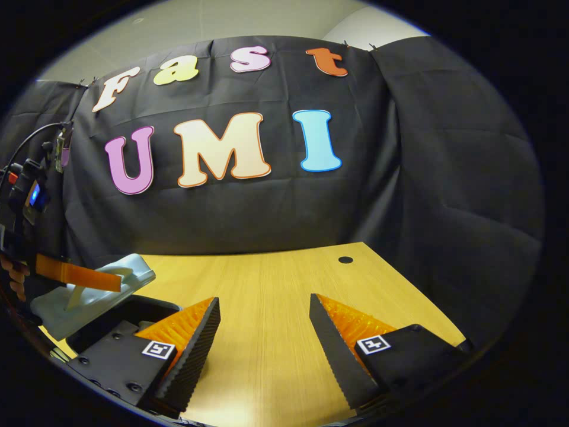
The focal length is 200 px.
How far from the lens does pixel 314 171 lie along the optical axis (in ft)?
2.42

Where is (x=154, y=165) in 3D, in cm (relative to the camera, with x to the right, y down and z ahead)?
(-51.1, -22.8, 60.5)

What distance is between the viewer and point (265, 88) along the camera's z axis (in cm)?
65.1

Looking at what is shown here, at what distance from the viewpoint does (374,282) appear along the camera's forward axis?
519 millimetres

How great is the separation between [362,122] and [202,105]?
705mm

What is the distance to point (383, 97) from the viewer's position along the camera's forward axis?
715mm

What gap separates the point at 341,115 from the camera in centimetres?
71.5

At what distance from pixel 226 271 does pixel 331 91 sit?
98.4 cm

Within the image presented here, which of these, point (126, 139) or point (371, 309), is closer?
point (371, 309)

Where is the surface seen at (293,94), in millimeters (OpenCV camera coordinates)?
(55, -589, 676)

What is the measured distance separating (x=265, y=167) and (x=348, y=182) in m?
0.35

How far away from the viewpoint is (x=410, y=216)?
2.586 feet

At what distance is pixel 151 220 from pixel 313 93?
95.4 centimetres

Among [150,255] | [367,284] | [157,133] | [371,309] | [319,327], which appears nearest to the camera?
[319,327]

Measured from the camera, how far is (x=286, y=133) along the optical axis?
702mm

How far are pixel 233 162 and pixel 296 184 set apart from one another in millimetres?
265

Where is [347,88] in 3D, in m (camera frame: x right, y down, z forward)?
(0.327, -0.685, 0.693)

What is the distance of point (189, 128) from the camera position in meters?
0.61

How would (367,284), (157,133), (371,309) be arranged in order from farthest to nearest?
(157,133) → (367,284) → (371,309)

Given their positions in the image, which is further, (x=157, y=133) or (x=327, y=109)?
(x=327, y=109)

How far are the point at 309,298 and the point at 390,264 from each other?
691 mm

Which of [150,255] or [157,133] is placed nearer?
[157,133]

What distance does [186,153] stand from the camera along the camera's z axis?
0.63 meters
